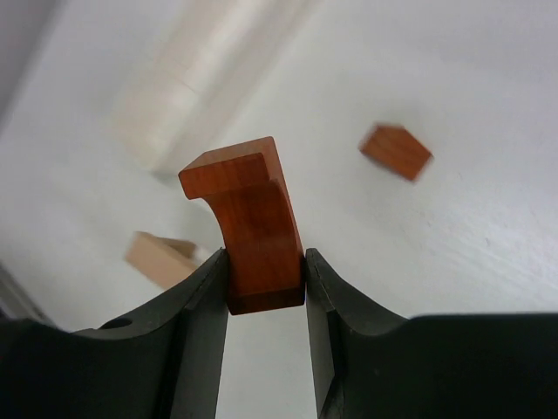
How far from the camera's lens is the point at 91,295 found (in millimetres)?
429

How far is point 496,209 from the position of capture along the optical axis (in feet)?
0.900

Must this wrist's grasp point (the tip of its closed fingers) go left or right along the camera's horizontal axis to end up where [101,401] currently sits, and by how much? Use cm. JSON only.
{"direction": "left", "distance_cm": 2.0}

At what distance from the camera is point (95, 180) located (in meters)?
0.467

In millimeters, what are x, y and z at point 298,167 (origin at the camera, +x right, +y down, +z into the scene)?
(18, -45, 351)

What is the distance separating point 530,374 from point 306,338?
302 mm

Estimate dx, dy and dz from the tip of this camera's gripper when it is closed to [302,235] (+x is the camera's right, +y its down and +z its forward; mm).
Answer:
(26, 3, 186)

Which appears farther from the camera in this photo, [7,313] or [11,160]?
[11,160]

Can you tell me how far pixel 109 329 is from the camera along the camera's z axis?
0.067 m

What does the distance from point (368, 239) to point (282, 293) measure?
0.191 m

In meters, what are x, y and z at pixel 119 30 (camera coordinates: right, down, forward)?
(-0.241, -0.270, 0.508)

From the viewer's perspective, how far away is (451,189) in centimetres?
29.0

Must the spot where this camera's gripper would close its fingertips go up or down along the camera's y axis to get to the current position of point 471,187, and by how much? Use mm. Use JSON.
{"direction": "up", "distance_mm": 40}

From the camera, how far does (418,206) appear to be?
0.298 metres

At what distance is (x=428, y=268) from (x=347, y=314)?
0.774ft

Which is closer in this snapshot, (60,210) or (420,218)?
(420,218)

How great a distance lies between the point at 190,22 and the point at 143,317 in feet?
1.229

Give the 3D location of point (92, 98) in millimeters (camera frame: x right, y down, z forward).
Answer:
(-277, -167, 503)

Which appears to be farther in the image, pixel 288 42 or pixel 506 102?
pixel 288 42

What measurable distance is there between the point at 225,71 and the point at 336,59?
0.122m

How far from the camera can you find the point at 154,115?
38.6cm

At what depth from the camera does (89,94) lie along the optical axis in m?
0.507

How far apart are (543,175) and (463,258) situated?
3.50 inches

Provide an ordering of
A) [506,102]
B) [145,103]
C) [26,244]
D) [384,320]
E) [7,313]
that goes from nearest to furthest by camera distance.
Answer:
[384,320] → [506,102] → [145,103] → [7,313] → [26,244]

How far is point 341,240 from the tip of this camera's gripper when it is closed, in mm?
181

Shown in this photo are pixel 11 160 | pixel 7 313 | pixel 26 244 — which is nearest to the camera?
pixel 7 313

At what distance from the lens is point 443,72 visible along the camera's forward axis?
311 millimetres
